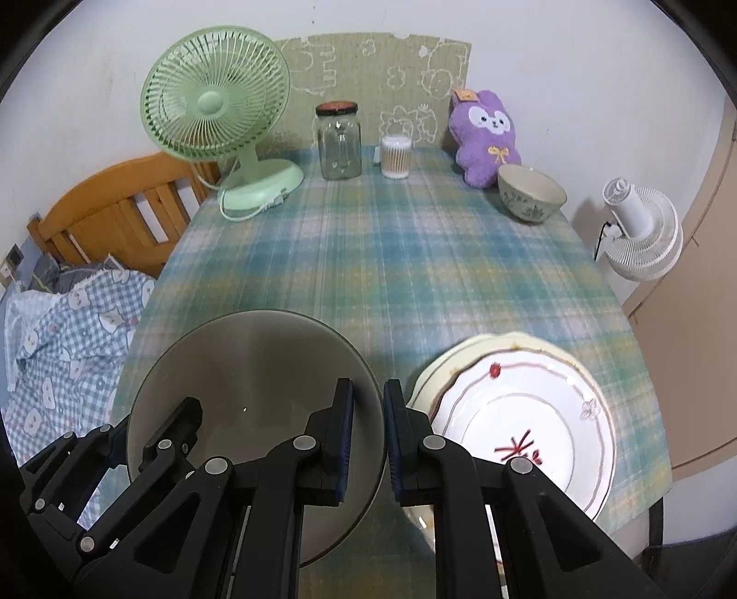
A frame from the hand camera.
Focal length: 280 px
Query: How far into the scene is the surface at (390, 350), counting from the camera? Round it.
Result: It's 28 cm away.
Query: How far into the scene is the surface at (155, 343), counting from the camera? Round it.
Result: It's 29 cm away.
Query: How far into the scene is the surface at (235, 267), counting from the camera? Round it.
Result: It's 35 cm away.
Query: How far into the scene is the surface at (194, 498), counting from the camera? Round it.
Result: It's 5 cm away.
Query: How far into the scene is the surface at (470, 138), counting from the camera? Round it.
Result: It's 42 cm away.
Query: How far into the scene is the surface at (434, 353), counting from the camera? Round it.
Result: It's 28 cm away.
